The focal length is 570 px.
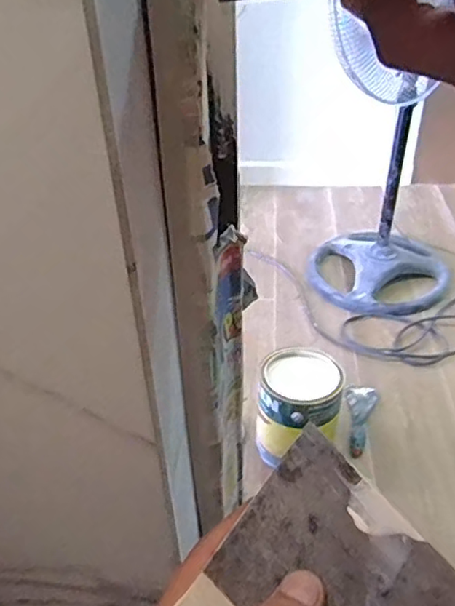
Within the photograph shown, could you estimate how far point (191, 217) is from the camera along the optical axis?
10.18 inches

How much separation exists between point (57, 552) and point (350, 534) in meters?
0.188

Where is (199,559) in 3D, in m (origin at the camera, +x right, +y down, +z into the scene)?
(-0.011, 0.105, 0.227)

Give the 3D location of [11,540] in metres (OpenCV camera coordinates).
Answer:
(-0.126, 0.139, 0.326)

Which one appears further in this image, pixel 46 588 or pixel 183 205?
pixel 46 588

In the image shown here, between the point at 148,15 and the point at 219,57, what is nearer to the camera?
the point at 148,15

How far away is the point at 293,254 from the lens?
1857mm

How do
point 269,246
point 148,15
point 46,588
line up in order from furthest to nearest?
point 269,246 → point 46,588 → point 148,15

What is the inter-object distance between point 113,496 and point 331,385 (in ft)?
2.700

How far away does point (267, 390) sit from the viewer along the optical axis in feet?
3.454

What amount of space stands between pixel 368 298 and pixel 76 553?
1335 mm

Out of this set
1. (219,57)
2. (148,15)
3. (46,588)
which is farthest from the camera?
(46,588)

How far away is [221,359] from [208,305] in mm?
69

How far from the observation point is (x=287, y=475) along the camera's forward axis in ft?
0.794

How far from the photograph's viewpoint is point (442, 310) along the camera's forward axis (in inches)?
61.46

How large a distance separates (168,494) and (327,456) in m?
0.091

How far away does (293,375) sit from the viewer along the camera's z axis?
3.568 feet

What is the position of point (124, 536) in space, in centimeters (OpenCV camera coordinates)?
(-5.9, 13.4, 31.8)

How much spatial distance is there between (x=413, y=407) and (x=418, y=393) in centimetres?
4.5

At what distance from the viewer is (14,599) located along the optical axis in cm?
35.5

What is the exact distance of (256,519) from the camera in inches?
9.20

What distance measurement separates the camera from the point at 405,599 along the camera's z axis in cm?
22.3

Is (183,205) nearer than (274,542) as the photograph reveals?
No
